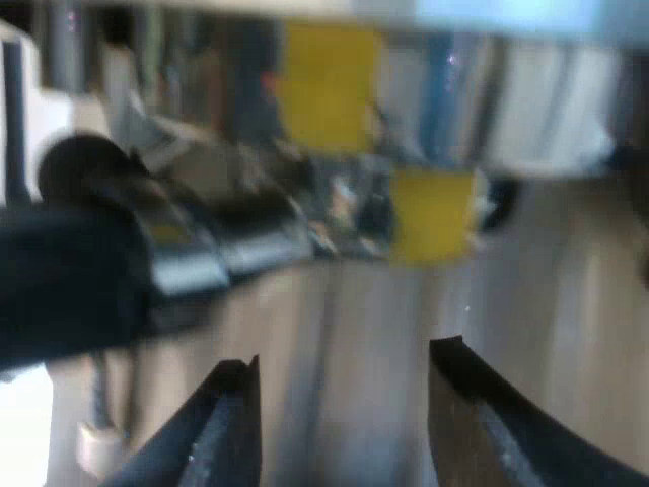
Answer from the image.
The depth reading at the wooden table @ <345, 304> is 7.8 inches.
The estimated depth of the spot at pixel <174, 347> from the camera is 8.1 inches.
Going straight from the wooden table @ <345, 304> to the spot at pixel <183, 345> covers 2.2 inches.
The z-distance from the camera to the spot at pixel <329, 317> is 7.9 inches.
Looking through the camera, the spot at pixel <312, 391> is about 8.1 inches away.
